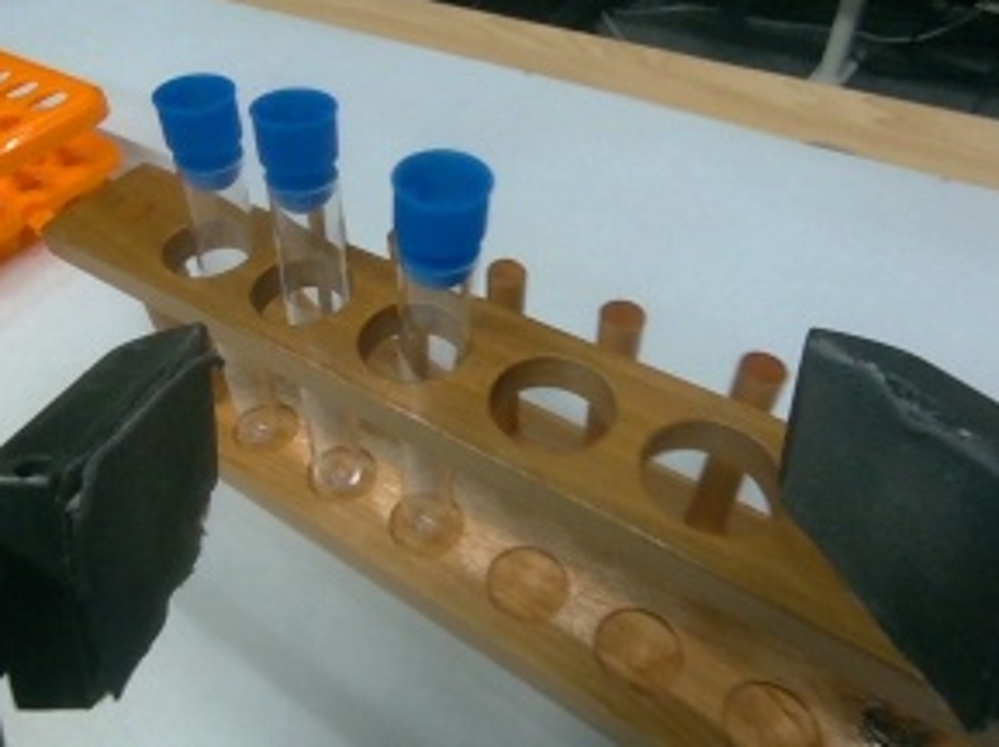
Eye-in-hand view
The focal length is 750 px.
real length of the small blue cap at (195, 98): 22 millimetres
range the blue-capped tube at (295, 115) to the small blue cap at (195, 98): 24 millimetres
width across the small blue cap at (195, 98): 14 millimetres
